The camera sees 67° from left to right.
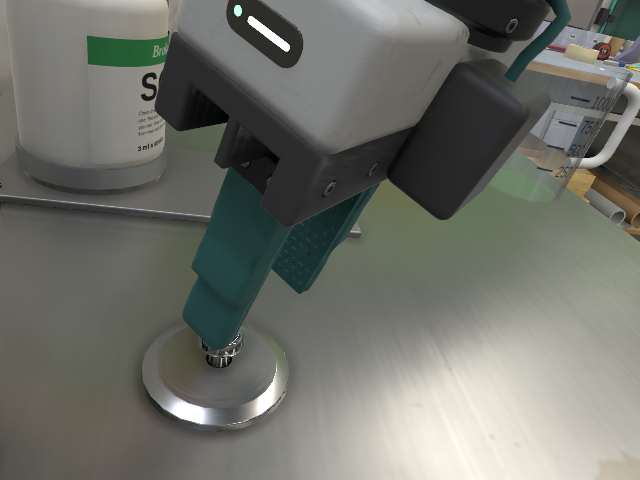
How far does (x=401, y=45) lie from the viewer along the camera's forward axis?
0.083 meters

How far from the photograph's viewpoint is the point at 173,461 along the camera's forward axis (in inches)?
7.36

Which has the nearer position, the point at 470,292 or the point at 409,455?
the point at 409,455

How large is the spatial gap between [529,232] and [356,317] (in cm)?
23.8

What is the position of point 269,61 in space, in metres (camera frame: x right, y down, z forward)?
(-0.010, -0.034, 0.093)

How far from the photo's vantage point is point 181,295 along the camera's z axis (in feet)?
0.890

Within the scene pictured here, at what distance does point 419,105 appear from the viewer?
0.375ft

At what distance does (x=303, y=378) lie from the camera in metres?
0.237

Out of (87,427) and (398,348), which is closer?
(87,427)

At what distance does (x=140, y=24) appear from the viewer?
0.296 m

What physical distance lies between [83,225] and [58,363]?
0.120 metres

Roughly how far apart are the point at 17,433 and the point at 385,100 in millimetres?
185

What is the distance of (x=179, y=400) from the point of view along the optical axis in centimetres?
20.3

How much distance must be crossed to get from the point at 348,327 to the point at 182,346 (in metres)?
0.094

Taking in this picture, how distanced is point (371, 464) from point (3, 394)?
6.02 inches

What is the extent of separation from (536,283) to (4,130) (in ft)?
1.459

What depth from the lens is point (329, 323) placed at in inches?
10.88

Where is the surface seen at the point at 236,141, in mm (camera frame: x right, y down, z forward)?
(-18, -22, 107)

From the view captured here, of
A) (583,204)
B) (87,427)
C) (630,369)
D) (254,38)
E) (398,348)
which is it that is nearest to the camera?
(254,38)

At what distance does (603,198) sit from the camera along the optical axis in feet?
6.571

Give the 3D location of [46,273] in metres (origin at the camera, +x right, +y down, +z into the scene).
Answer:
(-0.149, 0.018, 0.264)

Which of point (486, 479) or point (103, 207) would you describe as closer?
point (486, 479)

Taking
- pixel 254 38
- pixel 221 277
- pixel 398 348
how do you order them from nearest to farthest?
pixel 254 38 < pixel 221 277 < pixel 398 348
